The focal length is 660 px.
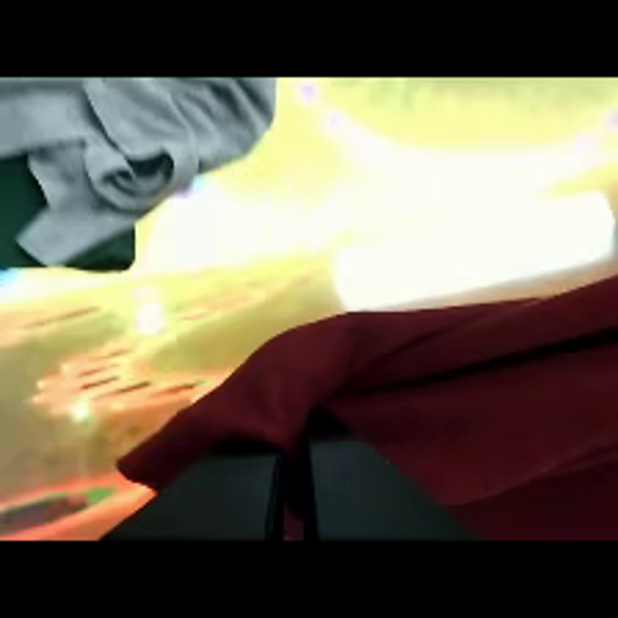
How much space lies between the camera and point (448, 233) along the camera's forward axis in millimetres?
578

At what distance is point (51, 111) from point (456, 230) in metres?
0.368

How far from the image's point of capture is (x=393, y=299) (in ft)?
1.872

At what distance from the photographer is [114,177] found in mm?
569

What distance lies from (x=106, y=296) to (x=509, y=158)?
37.6cm

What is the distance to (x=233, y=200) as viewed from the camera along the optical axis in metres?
0.591

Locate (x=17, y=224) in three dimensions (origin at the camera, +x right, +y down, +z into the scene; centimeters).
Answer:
(-23.6, -8.3, 57.8)

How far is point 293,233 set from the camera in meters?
0.583

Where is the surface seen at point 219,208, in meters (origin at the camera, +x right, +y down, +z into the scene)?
(-0.061, -0.099, 0.590)

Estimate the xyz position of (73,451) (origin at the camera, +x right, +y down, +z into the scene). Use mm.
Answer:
(-181, 111, 559)

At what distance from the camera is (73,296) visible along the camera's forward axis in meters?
0.579

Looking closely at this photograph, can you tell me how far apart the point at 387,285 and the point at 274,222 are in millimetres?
114

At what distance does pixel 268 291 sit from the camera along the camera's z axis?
574 mm

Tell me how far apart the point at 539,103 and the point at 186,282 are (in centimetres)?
35.8

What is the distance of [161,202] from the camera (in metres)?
0.586

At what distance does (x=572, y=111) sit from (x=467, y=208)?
0.136 metres

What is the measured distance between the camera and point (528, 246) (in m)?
0.572

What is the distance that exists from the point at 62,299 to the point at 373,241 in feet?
0.908
